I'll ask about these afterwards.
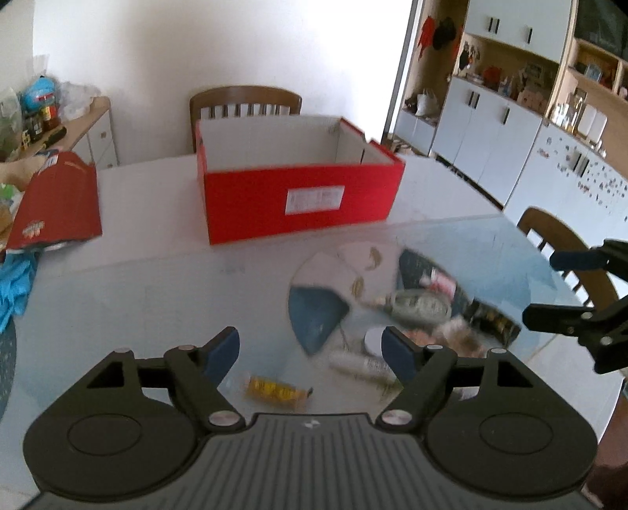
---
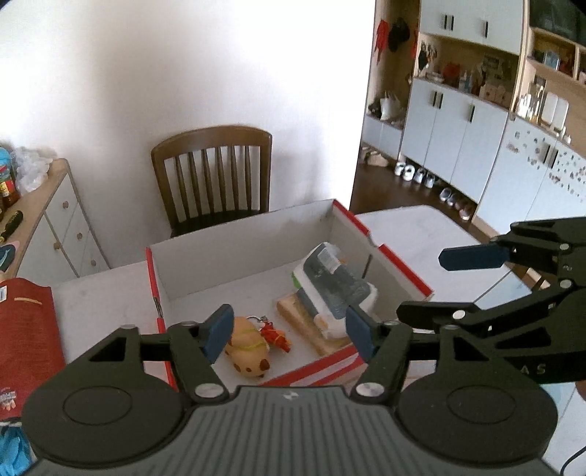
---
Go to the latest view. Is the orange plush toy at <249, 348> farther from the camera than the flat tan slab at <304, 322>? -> no
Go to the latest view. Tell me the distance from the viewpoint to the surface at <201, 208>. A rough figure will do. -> Somewhere near 109 centimeters.
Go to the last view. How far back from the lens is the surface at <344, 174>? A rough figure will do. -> That's 135 centimeters.
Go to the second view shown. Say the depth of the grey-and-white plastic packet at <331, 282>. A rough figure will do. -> 32 centimeters or so.
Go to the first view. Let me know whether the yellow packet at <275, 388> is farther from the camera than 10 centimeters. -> yes
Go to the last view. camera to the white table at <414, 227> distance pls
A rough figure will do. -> Its depth is about 54 centimeters.
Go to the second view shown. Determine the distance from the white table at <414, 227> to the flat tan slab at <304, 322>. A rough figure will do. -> I'd say 35 centimeters.
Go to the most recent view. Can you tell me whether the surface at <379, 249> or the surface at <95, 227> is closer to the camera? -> The surface at <379, 249> is the nearer one.
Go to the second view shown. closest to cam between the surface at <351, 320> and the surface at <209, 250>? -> Should be the surface at <351, 320>.
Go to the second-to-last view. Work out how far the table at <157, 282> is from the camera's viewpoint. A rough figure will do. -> 31 centimeters, roughly.
